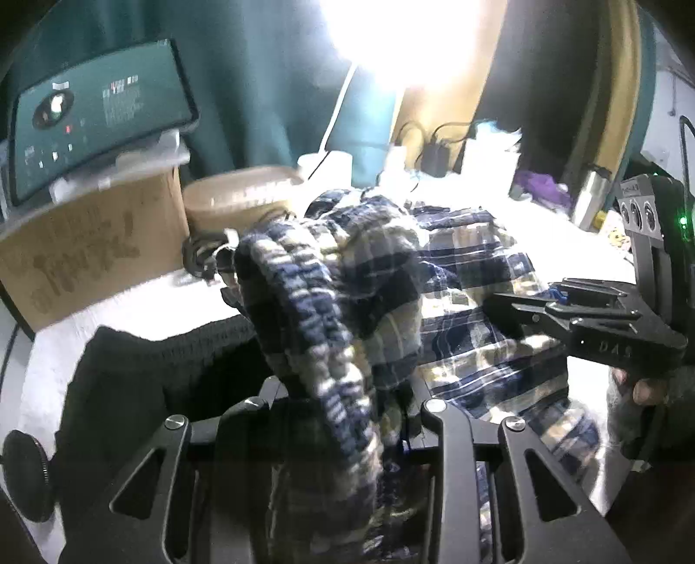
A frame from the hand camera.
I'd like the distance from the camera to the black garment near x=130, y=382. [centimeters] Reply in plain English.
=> About 13.9 centimeters.
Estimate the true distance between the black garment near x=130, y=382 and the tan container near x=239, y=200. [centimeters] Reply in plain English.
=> The distance is about 23.0 centimeters.
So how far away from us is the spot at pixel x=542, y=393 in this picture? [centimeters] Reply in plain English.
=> Approximately 13.0 centimeters.
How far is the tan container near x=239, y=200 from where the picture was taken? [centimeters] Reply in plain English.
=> 28.7 centimeters or so.
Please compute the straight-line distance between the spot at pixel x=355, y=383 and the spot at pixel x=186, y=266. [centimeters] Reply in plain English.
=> 25.5 centimeters
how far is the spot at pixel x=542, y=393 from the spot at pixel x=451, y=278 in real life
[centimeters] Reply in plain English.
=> About 10.3 centimeters, straight-line.
